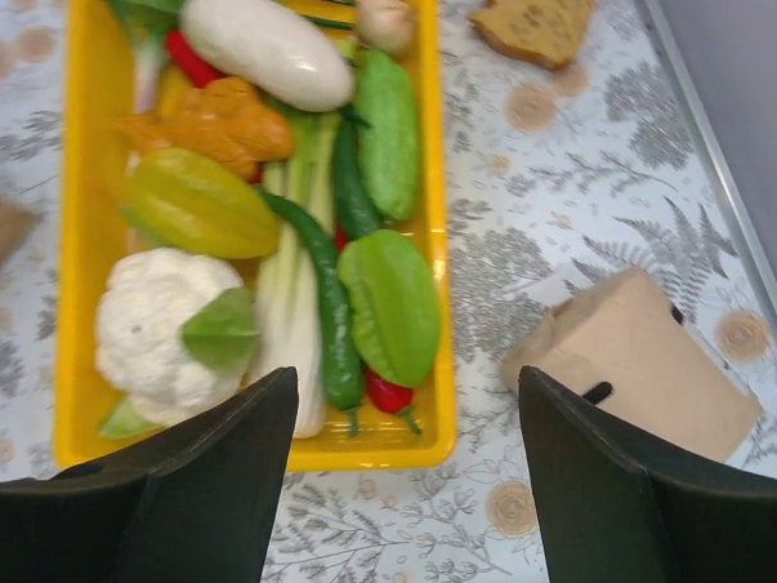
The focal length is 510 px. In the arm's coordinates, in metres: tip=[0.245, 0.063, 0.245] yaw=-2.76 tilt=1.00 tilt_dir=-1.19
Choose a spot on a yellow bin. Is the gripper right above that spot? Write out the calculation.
Yellow bin: at (99, 57)
Spot straight below the gripper: (411, 380)
Gap right in the picture ≈ -0.215 m
Gap up in the picture ≈ 0.219 m
Picture right, in the arm's axes = (cos(yaw), sin(yaw)) = (cos(-2.76), sin(-2.76)) = (-0.928, -0.372)
Picture up, in the arm's axes = (-sin(yaw), cos(yaw)) = (0.372, -0.928)
Move = gap right × picture right + gap up × picture up = -0.215 × (-0.928, -0.372) + 0.219 × (0.372, -0.928) = (0.281, -0.123) m
Target = tip + move = (0.245, 0.063) + (0.281, -0.123) = (0.526, -0.060) m
Length of the move = √(0.281² + (-0.123)²) = 0.307 m
Lined up (within 0.02 m)? 0.307 ≥ 0.02, so no
